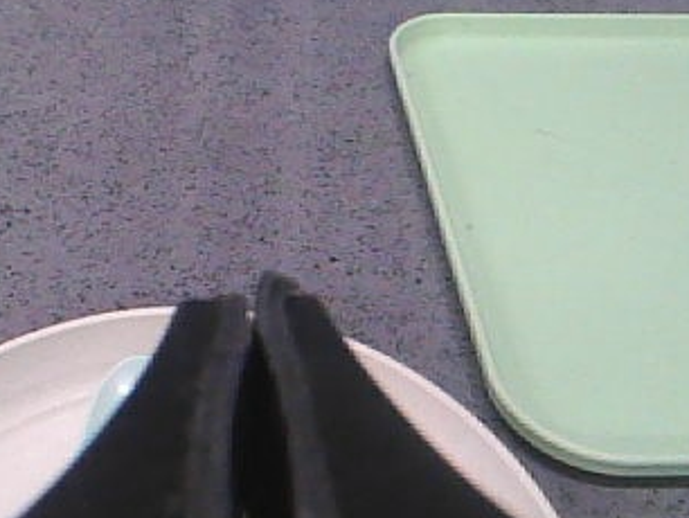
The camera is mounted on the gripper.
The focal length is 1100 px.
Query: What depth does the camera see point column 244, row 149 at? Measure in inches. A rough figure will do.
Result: 18 in
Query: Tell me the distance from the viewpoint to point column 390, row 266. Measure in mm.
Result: 407 mm
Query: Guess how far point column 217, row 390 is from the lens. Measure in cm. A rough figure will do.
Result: 10 cm
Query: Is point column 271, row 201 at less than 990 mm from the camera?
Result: Yes
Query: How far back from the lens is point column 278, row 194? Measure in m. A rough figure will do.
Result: 0.43 m
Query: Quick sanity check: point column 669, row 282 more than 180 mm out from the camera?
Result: Yes
